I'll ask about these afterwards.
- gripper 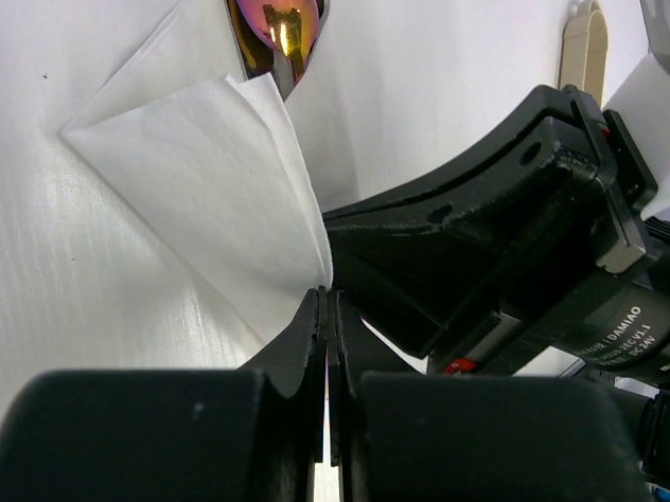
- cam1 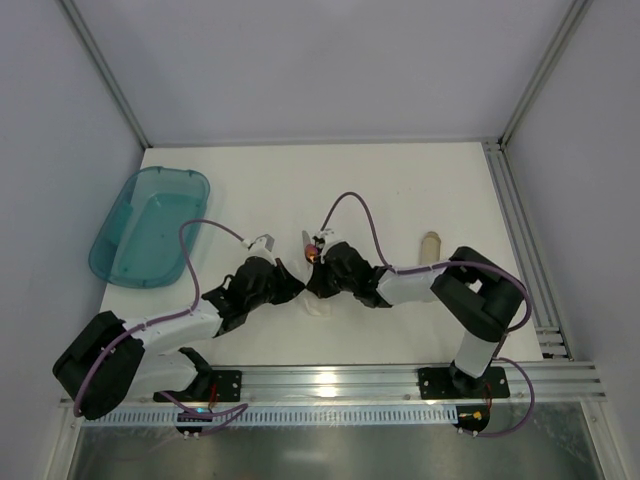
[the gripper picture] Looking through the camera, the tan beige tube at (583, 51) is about 0.354 m away.
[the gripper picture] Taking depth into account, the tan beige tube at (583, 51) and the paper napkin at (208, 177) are 0.363 m apart.
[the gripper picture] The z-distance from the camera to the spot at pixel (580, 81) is 0.354 m.
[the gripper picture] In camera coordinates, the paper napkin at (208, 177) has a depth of 0.144 m.
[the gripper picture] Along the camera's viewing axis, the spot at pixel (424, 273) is 0.151 m out.
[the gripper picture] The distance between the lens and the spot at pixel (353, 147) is 0.218 m.
